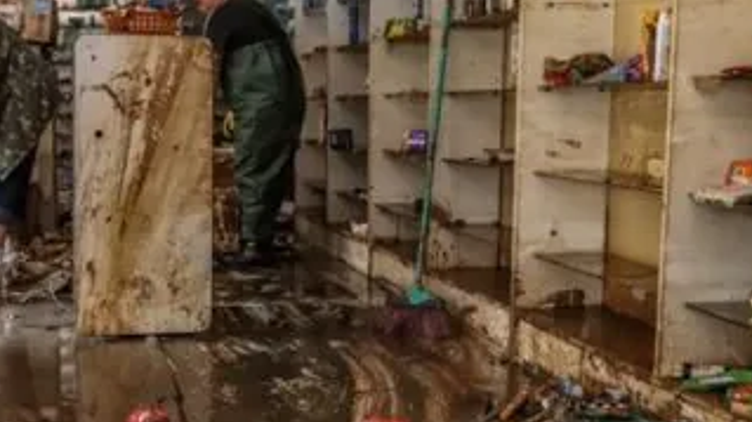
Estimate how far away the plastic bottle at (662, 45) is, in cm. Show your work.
Opposite edges: (664, 9), (659, 82)
Real size ≈ 25.6 cm
Apparent size = √((664 - 659)² + (82 - 9)²) = 73 px
Focal length ≈ 1010 px
Depth = focal length · real size / apparent size = 1010 · 25.6 / 73 = 354.2 cm
